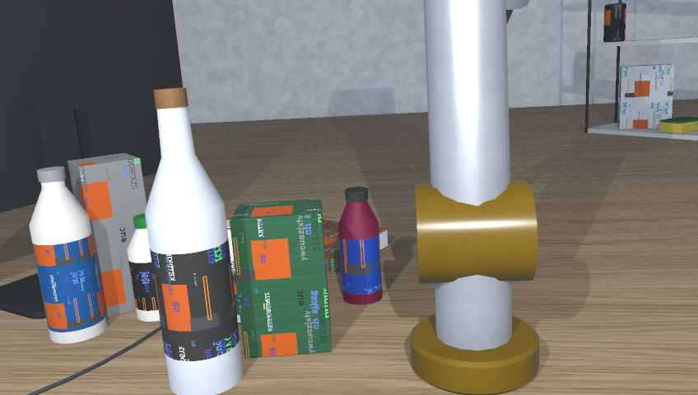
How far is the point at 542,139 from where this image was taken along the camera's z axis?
2064 millimetres

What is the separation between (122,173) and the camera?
2.630ft

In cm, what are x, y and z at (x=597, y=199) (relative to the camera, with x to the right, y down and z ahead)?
(50.8, 0.4, 125.8)

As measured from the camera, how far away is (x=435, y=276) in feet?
1.91

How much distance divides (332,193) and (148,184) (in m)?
0.58

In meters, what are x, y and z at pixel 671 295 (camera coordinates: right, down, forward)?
(0.408, 0.123, 0.779)

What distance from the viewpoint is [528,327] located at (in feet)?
2.09

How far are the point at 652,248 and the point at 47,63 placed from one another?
0.95 m

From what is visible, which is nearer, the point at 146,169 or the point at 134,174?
the point at 134,174

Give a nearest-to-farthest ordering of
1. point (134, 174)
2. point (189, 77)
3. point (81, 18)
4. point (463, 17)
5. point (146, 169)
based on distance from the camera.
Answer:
point (463, 17), point (134, 174), point (81, 18), point (146, 169), point (189, 77)

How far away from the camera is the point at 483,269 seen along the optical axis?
571 millimetres

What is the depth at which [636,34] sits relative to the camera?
2960mm

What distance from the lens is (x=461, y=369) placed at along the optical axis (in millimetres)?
576

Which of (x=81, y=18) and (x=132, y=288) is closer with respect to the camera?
(x=132, y=288)

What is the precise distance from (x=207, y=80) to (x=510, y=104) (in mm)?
1598

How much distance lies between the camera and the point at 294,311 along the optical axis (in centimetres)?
67.3
